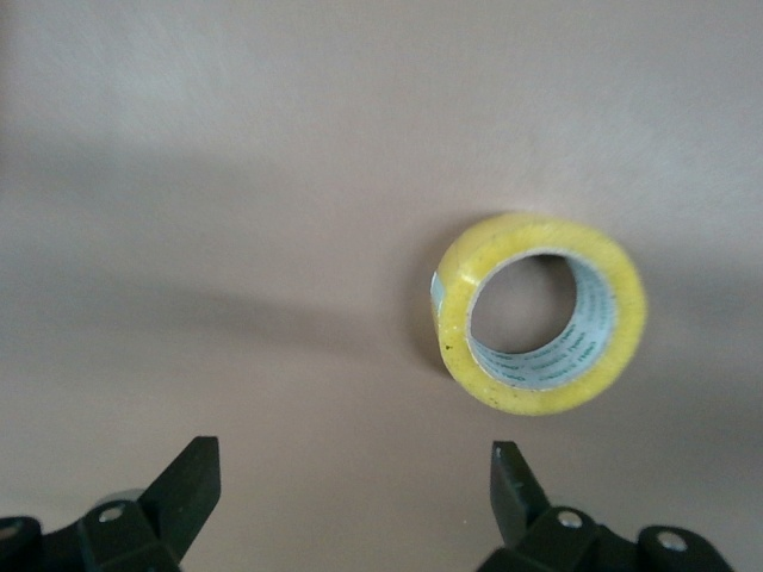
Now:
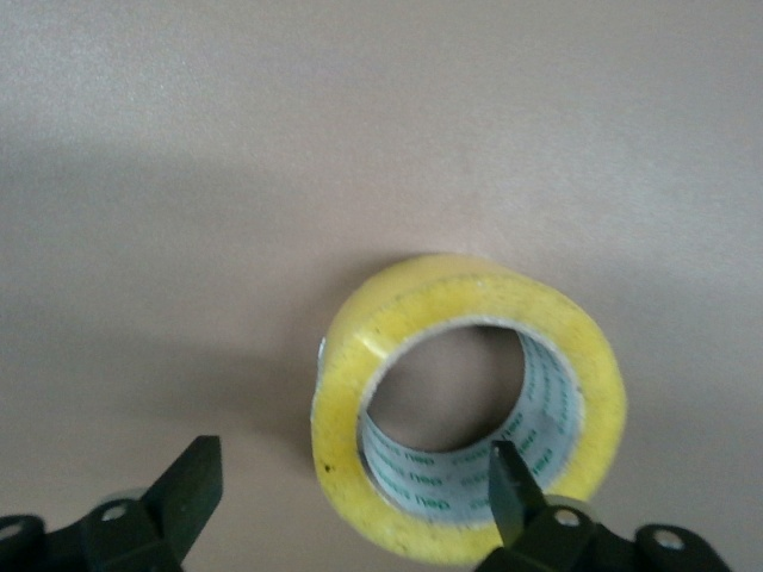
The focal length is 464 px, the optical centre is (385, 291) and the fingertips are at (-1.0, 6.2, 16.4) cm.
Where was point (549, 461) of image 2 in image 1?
[593, 348]
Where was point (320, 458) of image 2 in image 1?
[443, 340]
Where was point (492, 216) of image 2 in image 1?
[554, 183]
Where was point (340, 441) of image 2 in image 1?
[457, 330]
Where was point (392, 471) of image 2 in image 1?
[485, 358]
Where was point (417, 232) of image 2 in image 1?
[498, 197]
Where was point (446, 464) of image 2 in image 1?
[520, 359]
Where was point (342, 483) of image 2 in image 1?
[456, 357]
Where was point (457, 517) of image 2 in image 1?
[530, 384]
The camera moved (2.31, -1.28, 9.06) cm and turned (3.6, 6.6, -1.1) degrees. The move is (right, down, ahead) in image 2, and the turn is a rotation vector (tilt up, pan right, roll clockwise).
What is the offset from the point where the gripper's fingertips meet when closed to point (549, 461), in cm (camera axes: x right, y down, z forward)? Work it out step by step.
In image 1: (593, 348)
Lens distortion: small
Corrected for the turn = (593, 348) rotated by (-3.6, -6.6, 1.1) degrees = (532, 378)
Disparity in y = 378 − 461 = -83 px
Pixels from centre = 378 − 291 = 87 px
Depth = (focal length × move down − pixels from centre × move ahead) ÷ disparity = (464 × (-1.28) − 87 × 9.06) ÷ (-83) = (-593.92 − 788.22) ÷ (-83) = -1382.14 ÷ (-83) = 16.7 cm
Right of the camera = (x − centre x) × depth ÷ focal length = (549 − 385) × 16.7 ÷ 464 = 5.9 cm
Down from the camera = (y − centre y) × depth ÷ focal length = (461 − 291) × 16.7 ÷ 464 = 6.1 cm
From the fingertips = (right, down, depth) − fingertips = (5.9, 6.1, 16.7) − (-1.0, 6.2, 16.4) = (6.9, -0.1, 0.3) cm
Would the fingertips close on that exact spot? no
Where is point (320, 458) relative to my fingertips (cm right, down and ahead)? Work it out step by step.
In image 1: (443, 340)
Lens distortion: small
Corrected for the turn = (443, 340) rotated by (-3.6, -6.6, 1.1) degrees = (388, 370)
Disparity in y = 370 − 458 = -88 px
Pixels from centre = 370 − 291 = 79 px
Depth = (focal length × move down − pixels from centre × move ahead) ÷ disparity = (464 × (-1.28) − 79 × 9.06) ÷ (-88) = (-593.92 − 715.74) ÷ (-88) = -1309.66 ÷ (-88) = 14.9 cm
Right of the camera = (x − centre x) × depth ÷ focal length = (320 − 385) × 14.9 ÷ 464 = -2.1 cm
Down from the camera = (y − centre y) × depth ÷ focal length = (458 − 291) × 14.9 ÷ 464 = 5.4 cm
From the fingertips = (right, down, depth) − fingertips = (-2.1, 5.4, 14.9) − (-1.0, 6.2, 16.4) = (-1.1, -0.8, -1.5) cm
Would the fingertips close on that exact spot? yes
